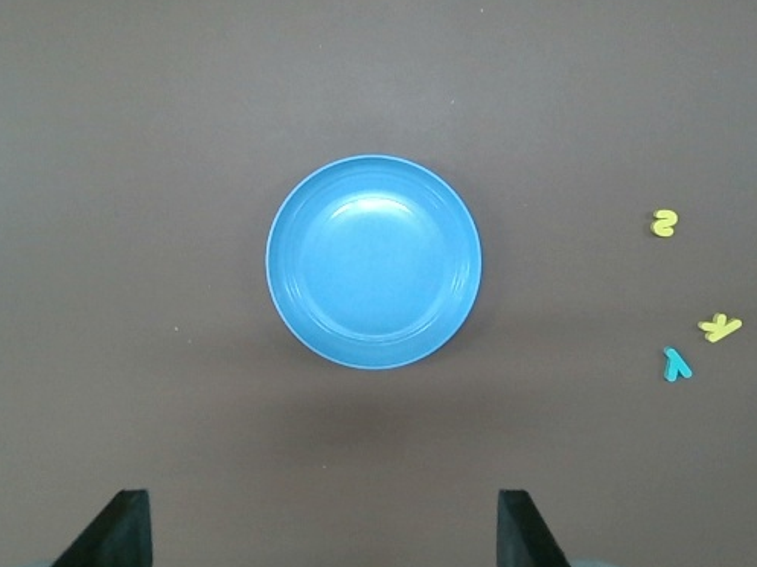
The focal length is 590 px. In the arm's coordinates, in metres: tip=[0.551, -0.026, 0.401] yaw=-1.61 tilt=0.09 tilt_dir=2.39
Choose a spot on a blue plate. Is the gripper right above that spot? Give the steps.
Blue plate: pixel (373, 261)
Where the gripper would land: (377, 278)
Offset right in the picture: about -0.003 m
Offset up in the picture: about 0.016 m
Picture right, in the arm's axes = (cos(yaw), sin(yaw)) = (cos(-1.61), sin(-1.61)) = (-0.039, -0.999)
Picture up, in the arm's axes = (-sin(yaw), cos(yaw)) = (0.999, -0.039)
Move = offset right * picture right + offset up * picture up = -0.003 * (-0.039, -0.999) + 0.016 * (0.999, -0.039) = (0.016, 0.002) m
Target = tip + move = (0.551, -0.026) + (0.016, 0.002) = (0.567, -0.024) m
Distance to move = sqrt(0.016^2 + 0.002^2) = 0.016 m
Lined up (within 0.02 m)? 0.016 < 0.02, so yes
